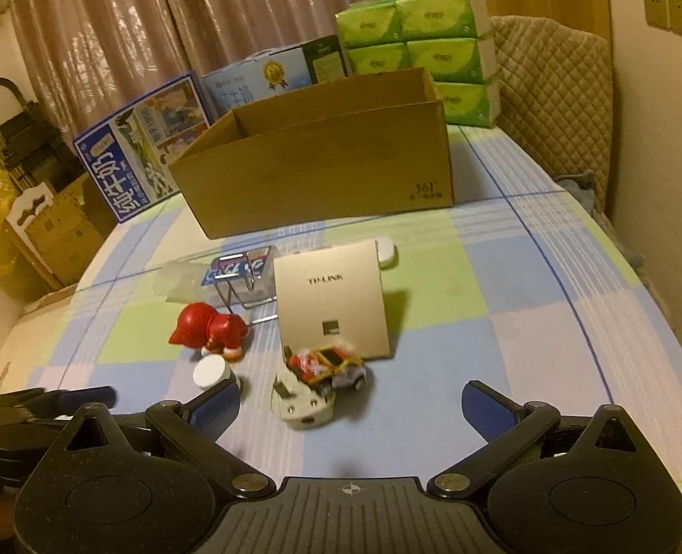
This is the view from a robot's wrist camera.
Operator: Give me the depth of the point at (604, 255). Give it in inches. Don't use digits.
Robot: ten inches
Operator: Give me the depth of the cardboard box at (324, 166). Give it in inches. Don't use digits.
Robot: fourteen inches
Operator: Give me the depth of the point at (386, 225). Give it in inches. Don't use digits.
Robot: fifteen inches
Operator: Give me the depth of the point at (486, 235). Give it in inches. Don't use digits.
Robot: thirteen inches
Operator: Give me the depth of the toy car at (329, 366). Give it in inches. Don't use digits.
Robot: eight inches
